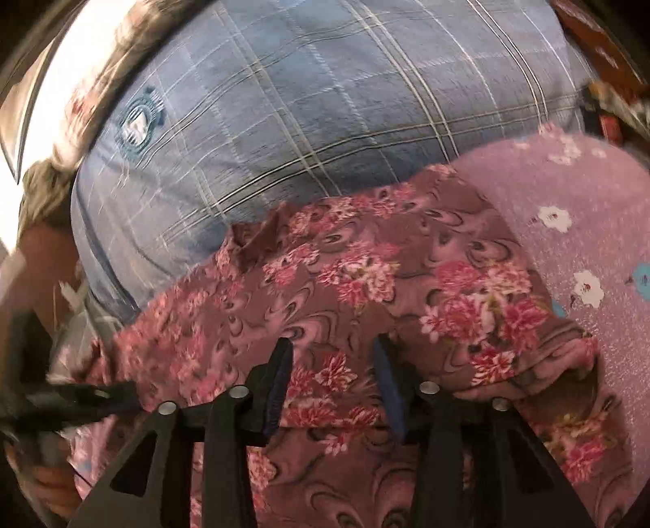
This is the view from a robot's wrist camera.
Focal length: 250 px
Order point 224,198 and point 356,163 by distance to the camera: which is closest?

point 356,163

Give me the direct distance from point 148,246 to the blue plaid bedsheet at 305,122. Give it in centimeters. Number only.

34.5

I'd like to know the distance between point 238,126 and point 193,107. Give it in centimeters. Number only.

8.6

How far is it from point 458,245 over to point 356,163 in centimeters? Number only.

17.2

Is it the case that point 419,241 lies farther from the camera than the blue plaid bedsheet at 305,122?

No.

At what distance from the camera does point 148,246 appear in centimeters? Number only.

36.2

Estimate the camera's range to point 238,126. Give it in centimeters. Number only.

24.5

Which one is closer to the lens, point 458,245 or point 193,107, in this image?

point 458,245

